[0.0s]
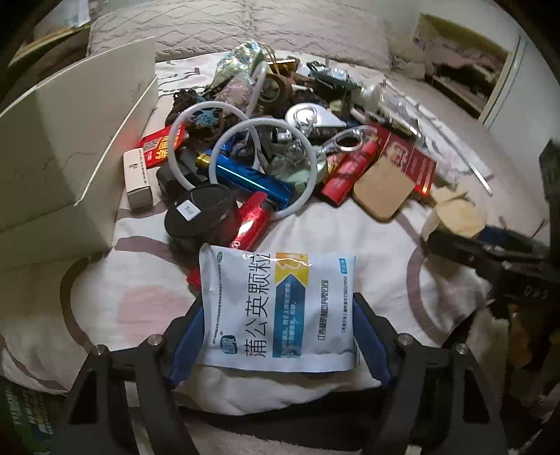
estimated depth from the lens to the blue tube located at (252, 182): 0.156 metres
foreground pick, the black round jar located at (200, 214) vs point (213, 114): The black round jar located at (200, 214)
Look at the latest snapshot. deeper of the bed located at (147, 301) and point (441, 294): Point (441, 294)
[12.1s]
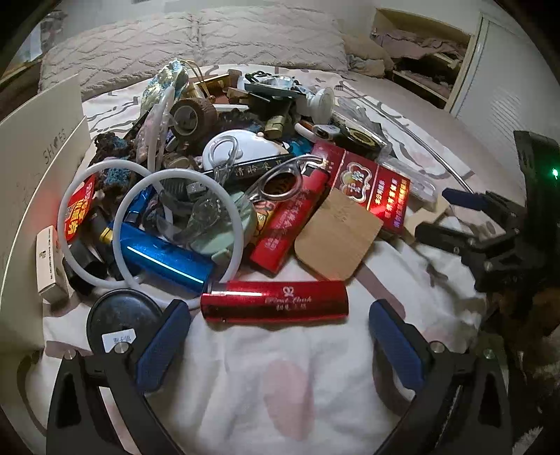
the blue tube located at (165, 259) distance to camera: 0.115 metres
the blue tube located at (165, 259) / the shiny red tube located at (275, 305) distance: 0.070 metres
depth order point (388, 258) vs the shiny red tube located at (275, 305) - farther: Point (388, 258)
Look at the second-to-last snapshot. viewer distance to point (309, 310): 0.103 metres
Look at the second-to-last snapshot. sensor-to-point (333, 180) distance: 0.171 metres
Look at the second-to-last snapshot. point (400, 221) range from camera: 0.162 metres
